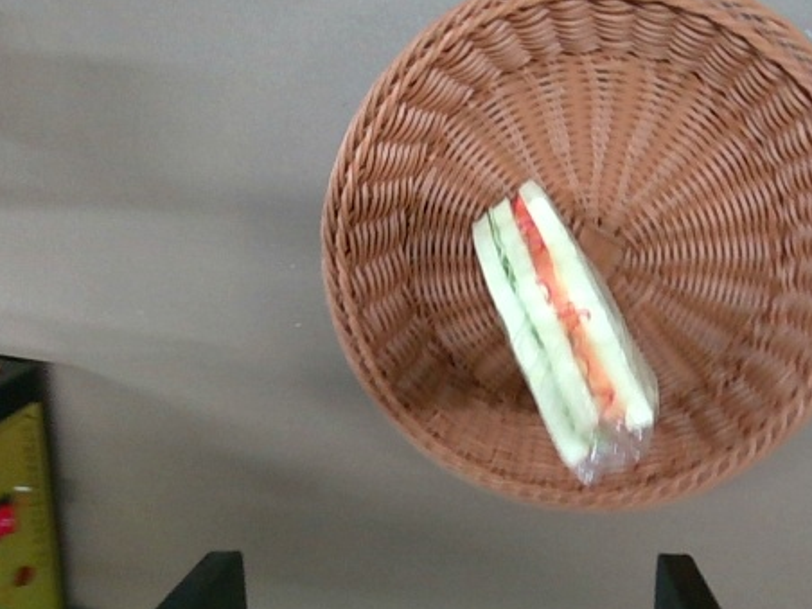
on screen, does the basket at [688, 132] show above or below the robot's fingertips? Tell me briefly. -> The basket at [688, 132] appears above the robot's fingertips in the frame.
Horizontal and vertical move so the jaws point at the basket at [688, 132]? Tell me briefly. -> You'd go 11.2 cm to the right and 12.8 cm up.
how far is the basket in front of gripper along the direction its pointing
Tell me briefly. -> About 24.1 cm, forward only.
